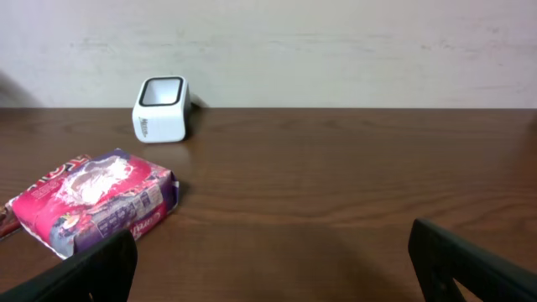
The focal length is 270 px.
depth of the snack at pixel (114,195):
0.281 m
end effector lateral offset to the snack at pixel (114,195):
left by 0.158 m
